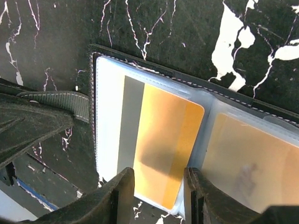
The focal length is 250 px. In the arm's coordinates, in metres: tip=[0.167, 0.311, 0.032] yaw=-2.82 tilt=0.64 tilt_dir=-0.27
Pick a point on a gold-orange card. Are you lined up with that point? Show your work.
Gold-orange card: at (162, 141)
Where the gripper would land, going straight down: (164, 165)
Error right in the picture ~ -0.002 m
Error up in the picture ~ 0.017 m
Picture right, in the arm's axes = (cos(yaw), sin(yaw)) = (cos(-2.82), sin(-2.82)) = (-0.949, -0.316)
Picture up, in the arm's axes = (-sin(yaw), cos(yaw)) = (0.316, -0.949)
Move = error right * picture right + error up * picture up = -0.002 * (-0.949, -0.316) + 0.017 * (0.316, -0.949) = (0.007, -0.016) m
Target = tip + move = (0.167, 0.311) + (0.007, -0.016) = (0.174, 0.295) m
Length of the move = sqrt(0.007**2 + (-0.016)**2) = 0.017 m
Lined up (within 0.02 m)? 0.017 < 0.02, so yes
